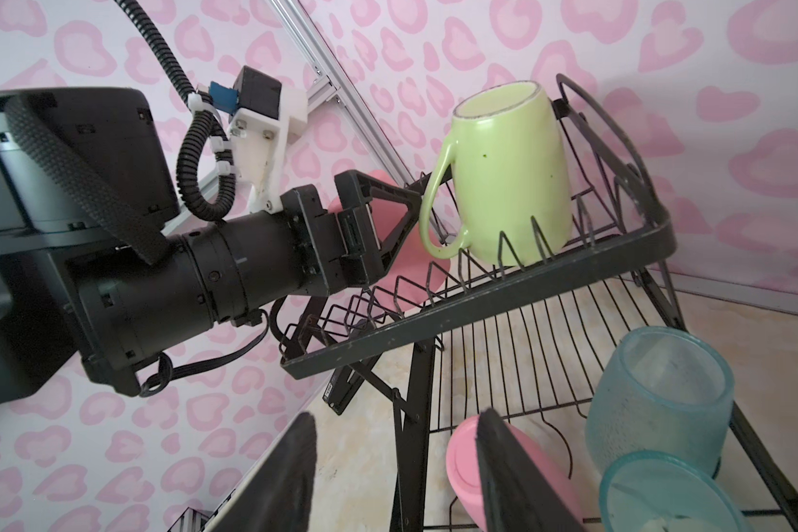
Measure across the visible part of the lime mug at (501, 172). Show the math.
Real size ~ 8.8 cm
Edge pixels: (434, 170), (567, 174)
Apparent size = sqrt((567 - 434)**2 + (174 - 170)**2) = 133 px
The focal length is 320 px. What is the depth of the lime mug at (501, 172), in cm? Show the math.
Depth = focal length * real size / apparent size = 320 * 8.8 / 133 = 21.2 cm
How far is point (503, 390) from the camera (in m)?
0.389
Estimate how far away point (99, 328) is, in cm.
14.4
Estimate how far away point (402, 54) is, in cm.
48.4
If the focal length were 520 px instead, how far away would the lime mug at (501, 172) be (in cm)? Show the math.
Depth = focal length * real size / apparent size = 520 * 8.8 / 133 = 34.4 cm
